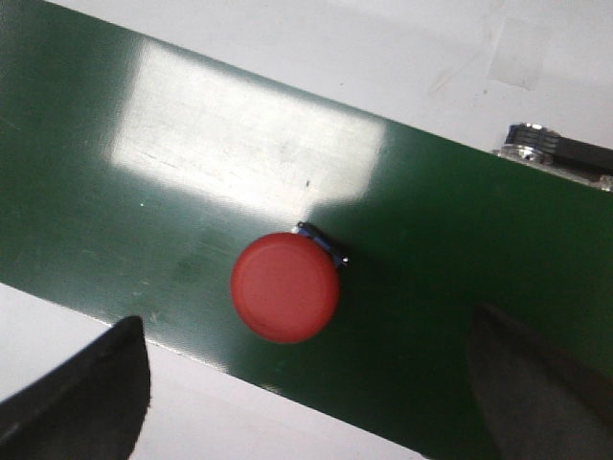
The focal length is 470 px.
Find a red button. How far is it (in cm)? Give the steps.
Position in the image: (283, 287)
Edges: (246, 248), (323, 326)
Size in pixels = sqrt((323 - 246)**2 + (326 - 248)**2) = 110 px
Actual size ~ 3.6 cm
Depth = focal length * actual size / size in pixels = 470 * 3.6 / 110 = 15.4 cm
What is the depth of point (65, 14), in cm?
24.9
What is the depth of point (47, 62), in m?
0.250
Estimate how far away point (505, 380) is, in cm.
9.7
